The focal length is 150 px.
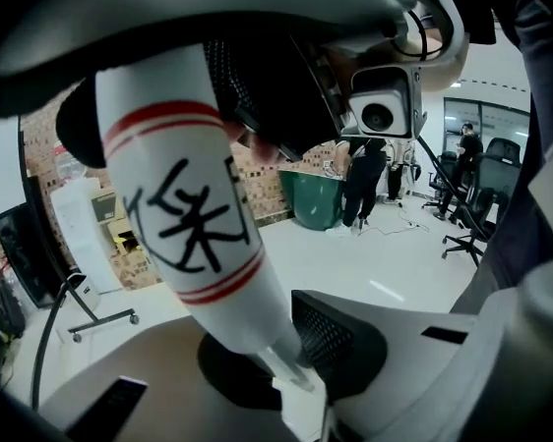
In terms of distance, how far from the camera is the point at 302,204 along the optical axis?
154.8cm

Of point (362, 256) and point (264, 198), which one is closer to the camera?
point (362, 256)

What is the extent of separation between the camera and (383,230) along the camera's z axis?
5.160 ft

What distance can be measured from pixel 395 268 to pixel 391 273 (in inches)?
3.18

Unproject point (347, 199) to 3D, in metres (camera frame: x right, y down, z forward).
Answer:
(0.715, -0.209, 1.380)

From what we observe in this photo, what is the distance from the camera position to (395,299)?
0.75 m

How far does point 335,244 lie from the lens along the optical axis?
140.3 centimetres

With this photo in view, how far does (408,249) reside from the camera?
117.7cm

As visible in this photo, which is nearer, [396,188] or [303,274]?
[303,274]

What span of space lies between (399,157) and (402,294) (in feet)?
10.04

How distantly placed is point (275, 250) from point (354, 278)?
723mm

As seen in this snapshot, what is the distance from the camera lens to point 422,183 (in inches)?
105.73

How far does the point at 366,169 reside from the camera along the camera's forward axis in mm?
1186

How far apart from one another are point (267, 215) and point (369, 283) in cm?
132.1

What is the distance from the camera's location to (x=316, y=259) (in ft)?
4.02

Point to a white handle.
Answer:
(188, 233)

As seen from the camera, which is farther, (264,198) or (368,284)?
(264,198)

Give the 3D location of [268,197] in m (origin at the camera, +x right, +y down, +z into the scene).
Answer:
(-0.103, -0.278, 1.765)
